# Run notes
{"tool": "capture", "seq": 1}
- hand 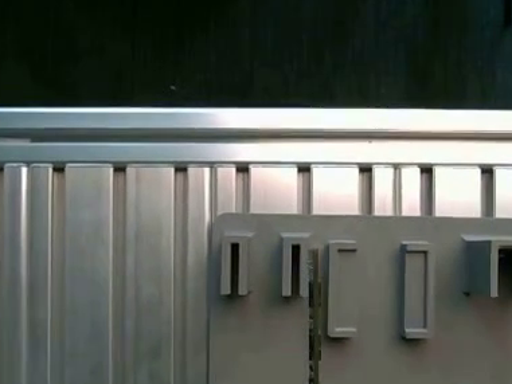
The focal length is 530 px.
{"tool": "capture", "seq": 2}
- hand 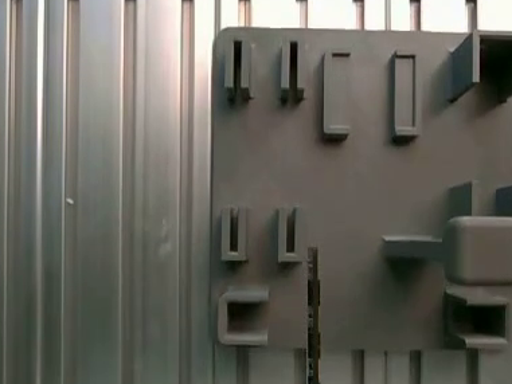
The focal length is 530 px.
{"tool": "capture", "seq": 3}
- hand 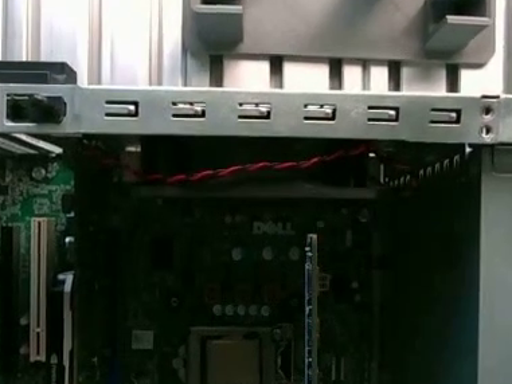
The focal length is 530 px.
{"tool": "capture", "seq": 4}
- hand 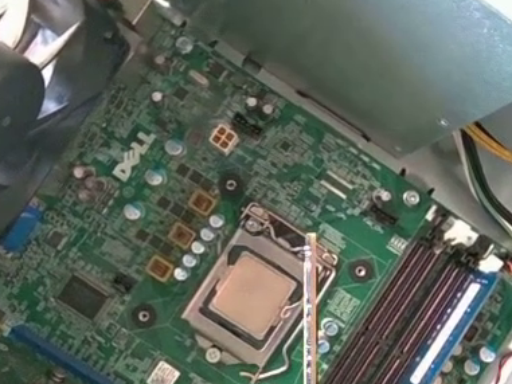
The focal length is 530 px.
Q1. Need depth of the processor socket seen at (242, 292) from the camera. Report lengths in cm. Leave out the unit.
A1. 24.9

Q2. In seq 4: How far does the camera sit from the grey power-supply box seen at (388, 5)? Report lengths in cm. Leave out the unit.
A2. 15.0

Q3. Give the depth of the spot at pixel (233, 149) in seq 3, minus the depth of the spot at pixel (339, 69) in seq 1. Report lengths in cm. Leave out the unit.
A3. -93.3

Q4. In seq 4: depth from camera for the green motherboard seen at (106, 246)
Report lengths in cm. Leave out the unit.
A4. 25.6

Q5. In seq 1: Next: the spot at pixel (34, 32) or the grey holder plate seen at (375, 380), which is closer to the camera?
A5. grey holder plate seen at (375, 380)

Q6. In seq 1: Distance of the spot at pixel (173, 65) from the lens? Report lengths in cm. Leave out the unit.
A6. 113.6

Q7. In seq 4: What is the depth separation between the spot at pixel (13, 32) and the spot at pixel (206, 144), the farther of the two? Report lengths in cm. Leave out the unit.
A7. 10.0

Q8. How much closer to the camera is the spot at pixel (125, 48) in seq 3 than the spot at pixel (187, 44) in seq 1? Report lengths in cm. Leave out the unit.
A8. 78.2

